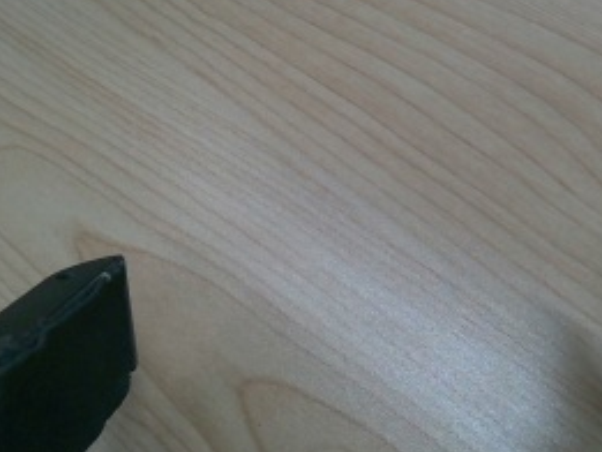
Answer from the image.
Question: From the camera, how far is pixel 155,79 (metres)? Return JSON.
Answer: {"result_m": 0.153}

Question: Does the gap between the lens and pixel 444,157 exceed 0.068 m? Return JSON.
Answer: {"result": true}

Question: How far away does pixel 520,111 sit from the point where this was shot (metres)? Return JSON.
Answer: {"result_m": 0.134}

